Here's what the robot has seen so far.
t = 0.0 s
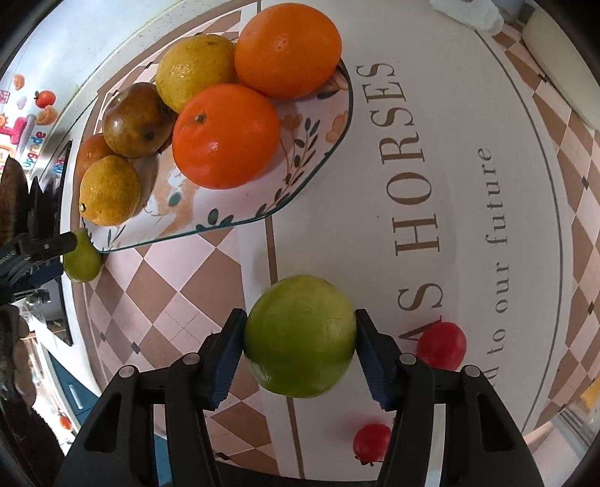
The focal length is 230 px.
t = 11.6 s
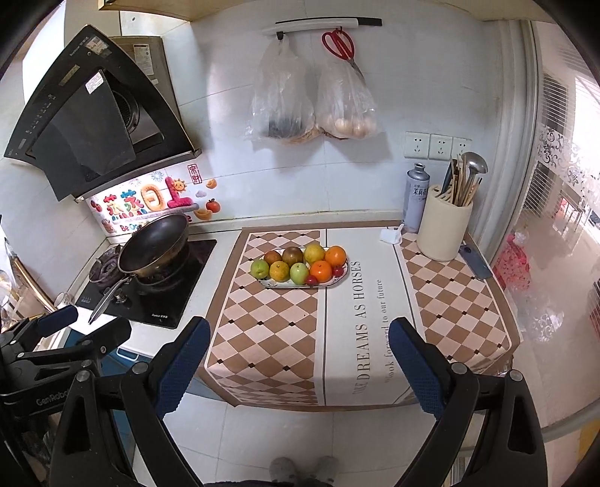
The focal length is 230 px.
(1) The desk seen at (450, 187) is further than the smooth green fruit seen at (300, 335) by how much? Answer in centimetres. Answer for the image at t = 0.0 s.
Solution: 2.6 centimeters.
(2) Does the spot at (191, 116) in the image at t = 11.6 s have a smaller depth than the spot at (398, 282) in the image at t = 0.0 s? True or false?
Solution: False.
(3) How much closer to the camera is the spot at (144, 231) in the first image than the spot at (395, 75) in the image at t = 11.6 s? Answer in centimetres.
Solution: 32.8 centimeters.
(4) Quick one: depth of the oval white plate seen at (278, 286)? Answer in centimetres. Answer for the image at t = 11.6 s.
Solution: 64.3 centimeters.
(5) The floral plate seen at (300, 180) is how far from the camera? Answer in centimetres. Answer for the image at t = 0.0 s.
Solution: 10.8 centimeters.
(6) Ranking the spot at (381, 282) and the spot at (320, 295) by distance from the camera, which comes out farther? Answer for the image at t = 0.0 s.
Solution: The spot at (381, 282).
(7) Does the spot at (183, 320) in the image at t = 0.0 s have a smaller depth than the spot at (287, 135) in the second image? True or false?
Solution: True.
